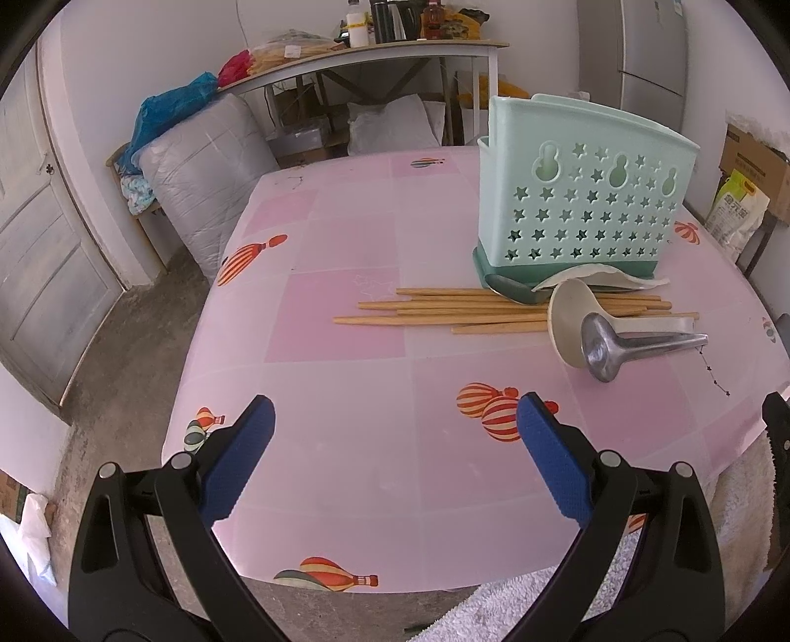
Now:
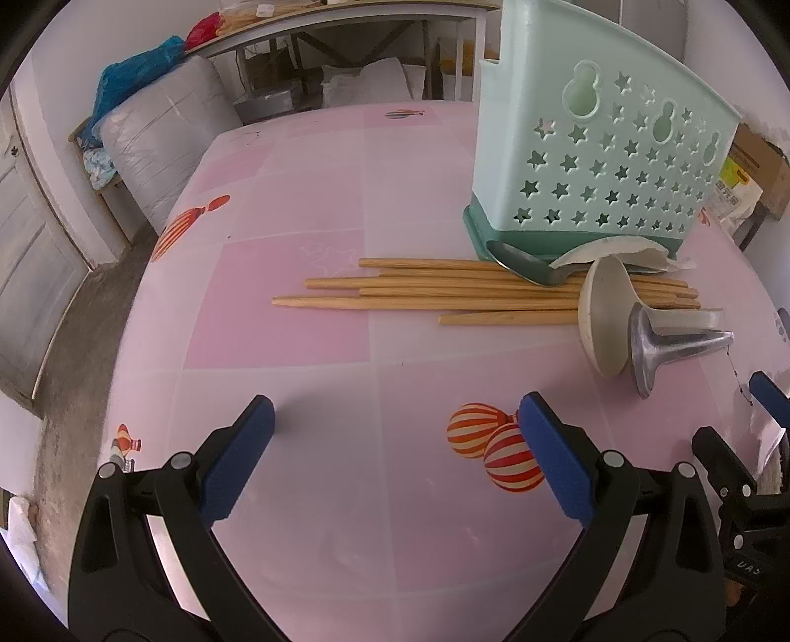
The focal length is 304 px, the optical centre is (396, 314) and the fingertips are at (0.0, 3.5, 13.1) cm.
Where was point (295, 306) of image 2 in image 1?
[352, 323]
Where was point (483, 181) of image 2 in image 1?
[484, 230]
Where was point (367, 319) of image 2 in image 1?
[403, 331]
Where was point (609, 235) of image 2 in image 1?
[581, 264]
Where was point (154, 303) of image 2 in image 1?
[228, 319]
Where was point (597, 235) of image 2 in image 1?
[572, 265]
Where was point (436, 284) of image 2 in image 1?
[451, 306]
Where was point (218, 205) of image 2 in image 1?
[278, 243]
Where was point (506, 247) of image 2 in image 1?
[500, 278]
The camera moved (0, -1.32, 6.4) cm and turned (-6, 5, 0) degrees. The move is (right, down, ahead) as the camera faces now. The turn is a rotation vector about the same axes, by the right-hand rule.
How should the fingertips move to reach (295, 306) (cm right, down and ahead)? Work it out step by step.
Same point in image 1: (352, 323)
Lens distortion: too large to triangulate
Depth ≈ 14.9 cm
Right of the camera ≈ -5.2 cm
Down from the camera ≈ -0.4 cm
From the fingertips = (right, down, depth) - fingertips = (-5.2, -0.4, 14.9) - (0.0, 3.5, 13.1) = (-5.2, -3.9, 1.8) cm
Between the fingers? no
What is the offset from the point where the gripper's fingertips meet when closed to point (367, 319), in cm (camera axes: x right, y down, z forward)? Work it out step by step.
Same point in image 1: (403, 331)
Lens distortion: small
Corrected for the turn = (403, 331) rotated by (6, -5, 0) degrees = (376, 299)
Disparity in y = 299 - 319 = -20 px
Pixels from centre = 299 - 314 = -15 px
Depth = (focal length * move down - pixels from centre * move ahead) / disparity = (304 * (-1.32) - (-15) * 6.4) / (-20) = (-401.28 - (-96)) / (-20) = -305.28 / (-20) = 15.3 cm
Right of the camera = (x - centre x) * depth / focal length = (367 - 396) * 15.3 / 304 = -1.5 cm
Down from the camera = (y - centre y) * depth / focal length = (319 - 314) * 15.3 / 304 = 0.3 cm
From the fingertips = (right, down, depth) - fingertips = (-1.5, 0.3, 15.3) - (0.0, 3.5, 13.1) = (-1.5, -3.2, 2.2) cm
Between the fingers? no
